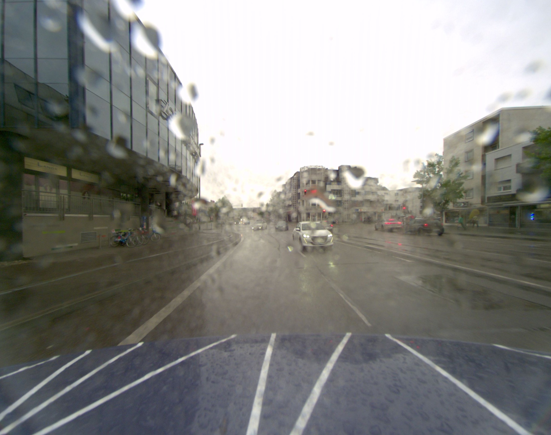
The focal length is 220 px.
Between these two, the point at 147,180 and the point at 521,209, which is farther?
the point at 521,209

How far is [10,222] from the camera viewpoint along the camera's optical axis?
848 centimetres

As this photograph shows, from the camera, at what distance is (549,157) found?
14487 mm

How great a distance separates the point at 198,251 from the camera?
11.8 m

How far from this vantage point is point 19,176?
882 centimetres

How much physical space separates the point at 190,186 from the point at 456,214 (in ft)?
128

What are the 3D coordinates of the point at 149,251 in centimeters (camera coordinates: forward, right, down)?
(1223, -697, 188)

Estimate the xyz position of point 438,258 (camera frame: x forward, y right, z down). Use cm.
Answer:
(883, 649, 165)

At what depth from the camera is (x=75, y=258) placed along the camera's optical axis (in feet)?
32.7

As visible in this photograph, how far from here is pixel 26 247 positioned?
9342 millimetres

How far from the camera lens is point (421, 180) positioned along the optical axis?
3044 cm

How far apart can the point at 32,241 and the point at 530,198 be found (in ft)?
126

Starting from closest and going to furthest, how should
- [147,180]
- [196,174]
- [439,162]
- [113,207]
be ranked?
1. [113,207]
2. [147,180]
3. [196,174]
4. [439,162]

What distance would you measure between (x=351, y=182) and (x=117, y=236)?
67.2m

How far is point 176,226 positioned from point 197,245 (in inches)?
417

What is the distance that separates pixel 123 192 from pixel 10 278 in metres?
14.4

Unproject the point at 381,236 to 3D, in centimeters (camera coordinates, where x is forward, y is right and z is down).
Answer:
(2180, 1042, 185)

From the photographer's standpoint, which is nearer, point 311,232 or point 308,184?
point 311,232

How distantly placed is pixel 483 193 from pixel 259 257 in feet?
116

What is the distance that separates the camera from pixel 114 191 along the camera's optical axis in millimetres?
17542

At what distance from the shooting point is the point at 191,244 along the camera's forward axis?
15.6 m

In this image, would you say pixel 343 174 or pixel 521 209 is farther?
pixel 343 174

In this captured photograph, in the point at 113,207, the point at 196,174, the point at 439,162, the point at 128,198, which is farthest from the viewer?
the point at 439,162
